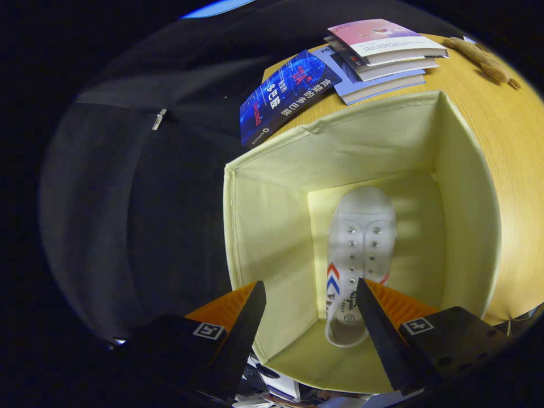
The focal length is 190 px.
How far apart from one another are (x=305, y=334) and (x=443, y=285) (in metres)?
0.219

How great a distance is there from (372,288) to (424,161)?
162 millimetres

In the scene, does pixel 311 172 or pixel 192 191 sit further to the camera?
pixel 192 191

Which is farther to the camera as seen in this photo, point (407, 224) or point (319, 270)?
point (319, 270)

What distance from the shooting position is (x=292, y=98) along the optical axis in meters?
0.283

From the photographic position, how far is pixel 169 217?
637mm

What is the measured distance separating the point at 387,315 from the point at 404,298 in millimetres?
25

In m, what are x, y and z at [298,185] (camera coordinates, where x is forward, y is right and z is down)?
(0.244, 0.035, -0.029)

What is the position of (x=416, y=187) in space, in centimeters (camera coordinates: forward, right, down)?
(18.3, 18.0, -2.7)

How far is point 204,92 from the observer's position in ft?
1.975

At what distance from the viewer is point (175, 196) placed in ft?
2.152

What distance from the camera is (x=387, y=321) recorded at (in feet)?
0.211

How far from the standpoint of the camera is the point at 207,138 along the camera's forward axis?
2.399ft

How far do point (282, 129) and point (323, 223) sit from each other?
0.244 m

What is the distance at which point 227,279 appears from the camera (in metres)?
0.750

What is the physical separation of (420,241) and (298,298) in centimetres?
18.9

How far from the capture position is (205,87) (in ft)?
1.891

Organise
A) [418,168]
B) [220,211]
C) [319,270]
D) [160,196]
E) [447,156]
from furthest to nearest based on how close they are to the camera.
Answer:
[220,211] → [160,196] → [319,270] → [418,168] → [447,156]

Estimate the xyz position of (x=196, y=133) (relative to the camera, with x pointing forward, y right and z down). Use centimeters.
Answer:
(70.1, -33.9, -34.1)

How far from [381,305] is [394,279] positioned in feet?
0.528

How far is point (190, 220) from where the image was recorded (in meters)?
0.685

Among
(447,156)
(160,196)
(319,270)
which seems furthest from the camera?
(160,196)

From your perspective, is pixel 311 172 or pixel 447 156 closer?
pixel 447 156
